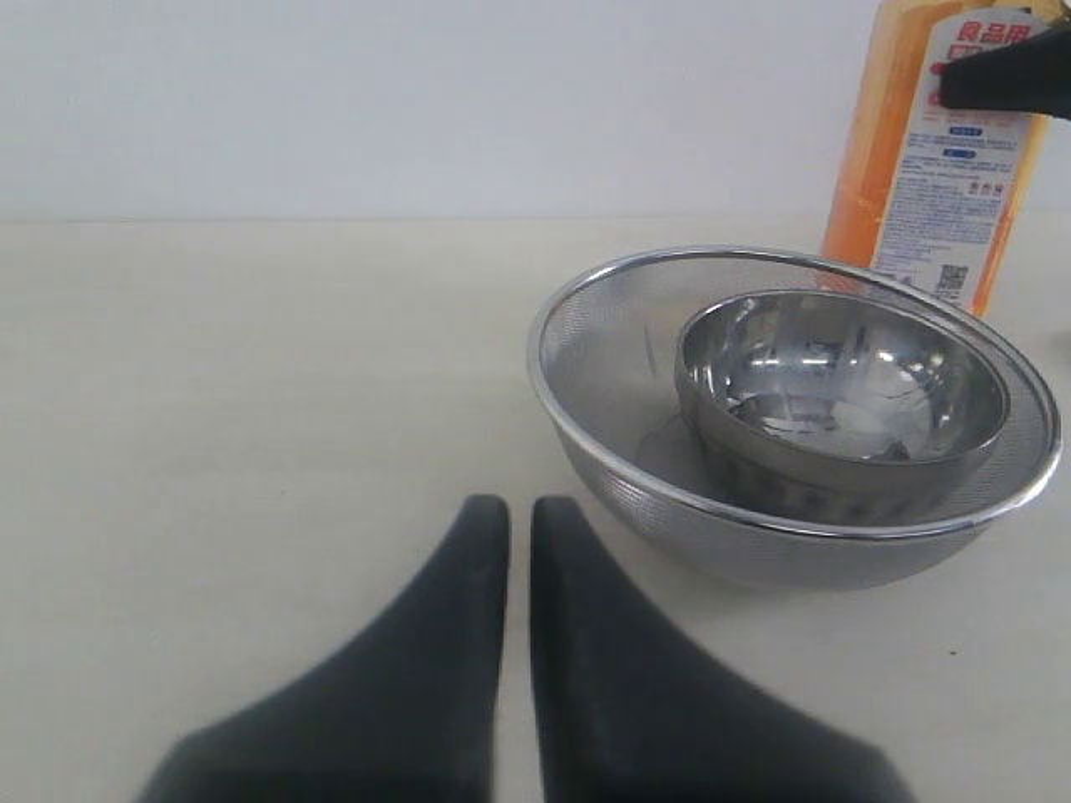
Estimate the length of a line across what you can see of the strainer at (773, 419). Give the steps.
Physical size: about 19.3 cm
Edges: (528, 358), (1042, 486)
Size in the image = sqrt((1042 - 528)^2 + (486 - 358)^2) = 530 px
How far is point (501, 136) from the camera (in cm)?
63.1
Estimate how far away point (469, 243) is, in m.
0.628
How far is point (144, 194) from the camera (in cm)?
61.8
